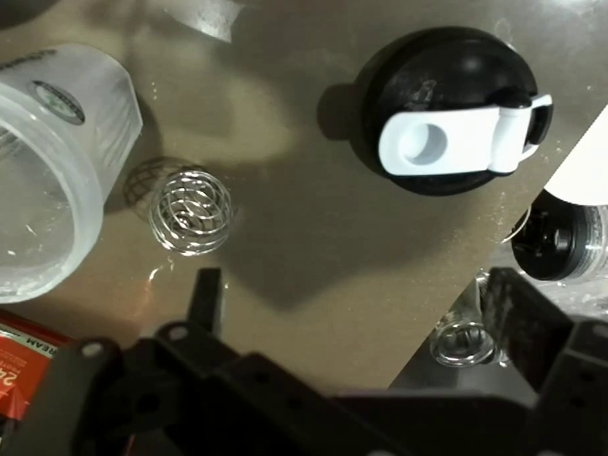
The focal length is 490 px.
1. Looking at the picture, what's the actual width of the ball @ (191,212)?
5.5 cm
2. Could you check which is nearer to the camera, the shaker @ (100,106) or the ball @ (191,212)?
the shaker
